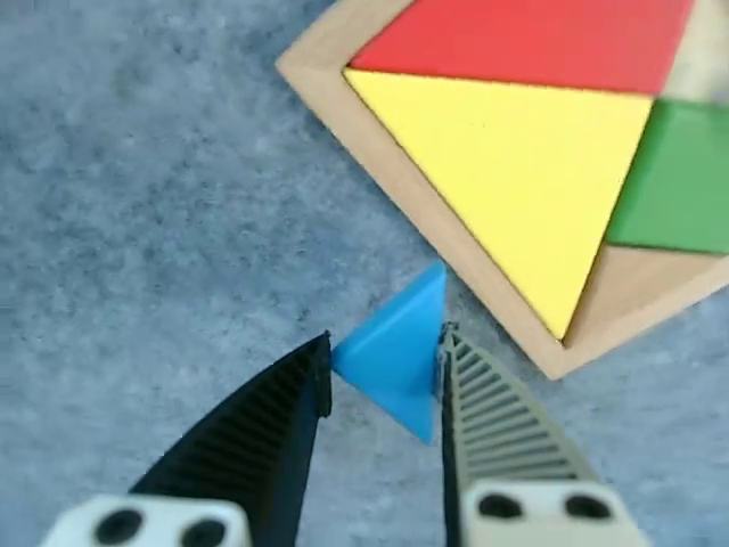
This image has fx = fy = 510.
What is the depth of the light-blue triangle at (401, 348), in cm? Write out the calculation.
Physical size ≈ 2.4 cm
Endpoints: (340, 342), (437, 352)
Size in pixels = sqrt((437 - 340)^2 + (352 - 342)^2) = 98 px
Depth = focal length * physical size / size in pixels = 510 * 2.4 / 98 = 12.5 cm
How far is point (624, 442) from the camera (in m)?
0.186
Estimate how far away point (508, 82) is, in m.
0.110
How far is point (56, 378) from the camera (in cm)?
16.3
